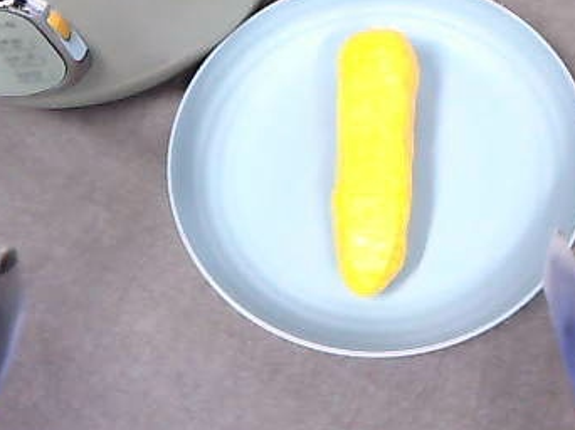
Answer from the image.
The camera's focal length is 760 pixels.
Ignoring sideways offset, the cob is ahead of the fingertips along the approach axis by eight inches.
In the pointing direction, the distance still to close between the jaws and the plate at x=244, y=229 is eight inches.
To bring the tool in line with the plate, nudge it left.
